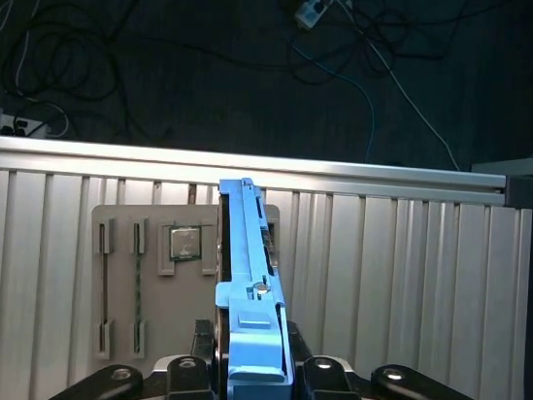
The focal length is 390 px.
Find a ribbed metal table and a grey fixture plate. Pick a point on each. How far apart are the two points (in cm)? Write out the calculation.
Ribbed metal table: pixel (4, 272), depth ≈ 41.8 cm
Grey fixture plate: pixel (179, 282), depth ≈ 42.3 cm
Difference in the image plane ≈ 19.2 cm
Depth difference = 42.3 - 41.8 = 0.5 cm
Total distance = sqrt(difference in the image plane^2 + depth difference^2) = sqrt(19.2^2 + 0.5^2) = 19.2 cm
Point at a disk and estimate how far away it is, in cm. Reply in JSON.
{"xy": [250, 282], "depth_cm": 13.6}
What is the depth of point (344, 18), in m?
1.30
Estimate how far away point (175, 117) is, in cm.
125.7
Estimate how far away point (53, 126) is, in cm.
123.5
